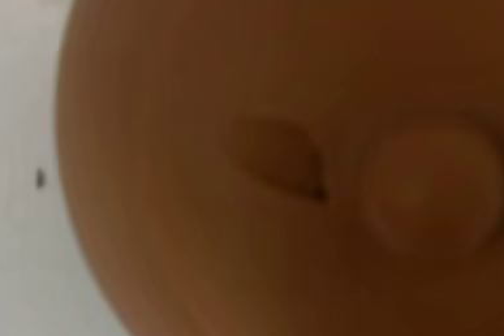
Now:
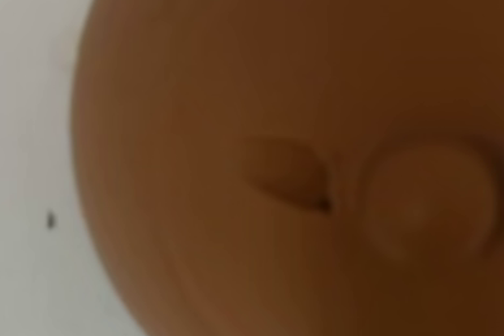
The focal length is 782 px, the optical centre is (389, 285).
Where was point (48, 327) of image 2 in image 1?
[44, 306]
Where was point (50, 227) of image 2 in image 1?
[39, 186]
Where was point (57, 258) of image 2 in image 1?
[51, 223]
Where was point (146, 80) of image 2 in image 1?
out of view
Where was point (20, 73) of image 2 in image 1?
[1, 4]
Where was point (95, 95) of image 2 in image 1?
[85, 23]
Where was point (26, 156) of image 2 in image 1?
[12, 102]
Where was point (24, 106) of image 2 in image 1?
[7, 42]
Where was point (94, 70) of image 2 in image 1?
out of view
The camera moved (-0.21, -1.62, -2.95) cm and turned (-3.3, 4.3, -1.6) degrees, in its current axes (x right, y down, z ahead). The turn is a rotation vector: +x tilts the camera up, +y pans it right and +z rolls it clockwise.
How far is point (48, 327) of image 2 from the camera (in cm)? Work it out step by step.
Same point in image 1: (44, 306)
Lens distortion: small
With the camera's turn undone = (44, 306) rotated by (3.3, -4.3, 1.6) degrees = (-29, 250)
Parallax in x = -29 - 48 = -77 px
Pixels from centre = -29 - 389 = -418 px
Depth = (focal length * move right - pixels from centre * move ahead) / parallax = (782 * (-0.21) - (-418) * (-2.95)) / (-77) = (-164.22 - 1233.1) / (-77) = -1397.32 / (-77) = 18.1 cm
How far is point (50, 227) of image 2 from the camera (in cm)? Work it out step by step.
Same point in image 1: (39, 186)
Lens distortion: small
With the camera's turn undone = (39, 186) rotated by (3.3, -4.3, 1.6) degrees = (-34, 124)
Parallax in y = 124 - 227 = -103 px
Pixels from centre = 124 - 285 = -161 px
Depth = (focal length * move down - pixels from centre * move ahead) / parallax = (782 * (-1.62) - (-161) * (-2.95)) / (-103) = (-1266.84 - 474.95) / (-103) = -1741.79 / (-103) = 16.9 cm
